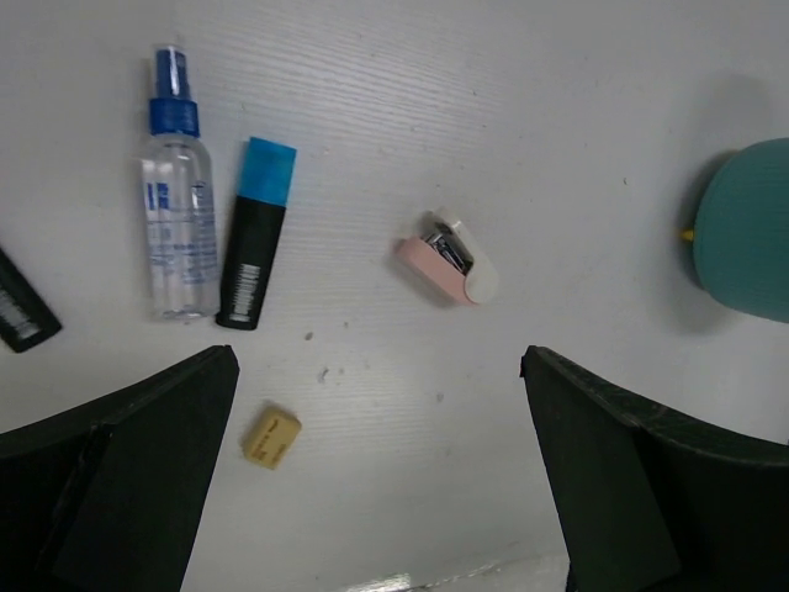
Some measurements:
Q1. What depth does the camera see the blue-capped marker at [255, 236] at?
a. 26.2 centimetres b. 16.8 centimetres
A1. a.

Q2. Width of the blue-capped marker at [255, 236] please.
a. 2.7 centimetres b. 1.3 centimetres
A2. a.

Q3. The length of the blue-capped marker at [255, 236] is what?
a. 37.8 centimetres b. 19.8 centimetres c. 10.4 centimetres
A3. c.

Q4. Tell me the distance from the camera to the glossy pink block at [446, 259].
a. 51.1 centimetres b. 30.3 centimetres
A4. b.

